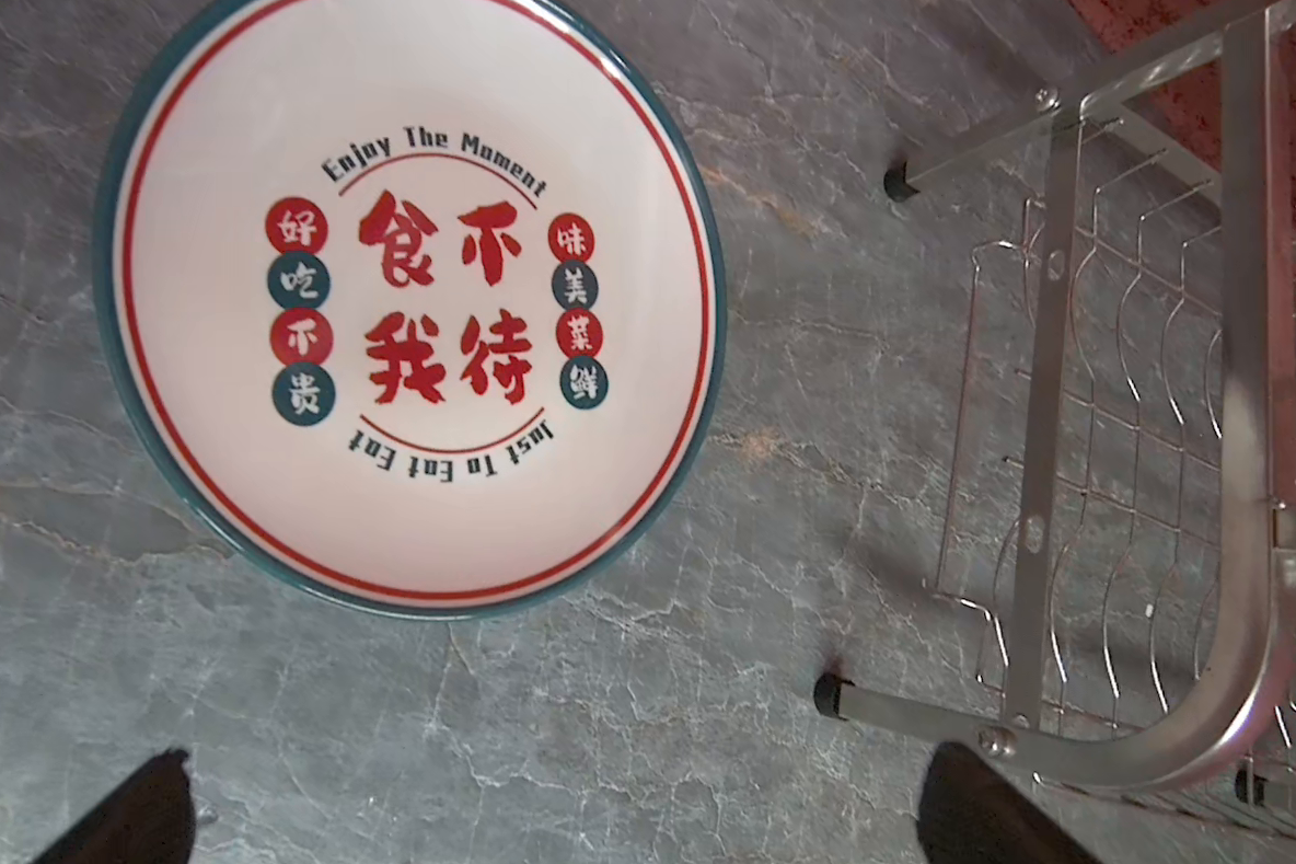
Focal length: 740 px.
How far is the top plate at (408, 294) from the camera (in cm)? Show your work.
Physical size ≈ 20.0 cm
Edges: (95, 283), (722, 283)
Apparent size = 722 - 95 = 627 px
Depth = focal length × physical size / apparent size = 740 × 20.0 / 627 = 23.6 cm
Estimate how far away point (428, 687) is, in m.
0.248
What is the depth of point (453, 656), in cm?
25.3
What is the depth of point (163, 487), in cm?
22.5
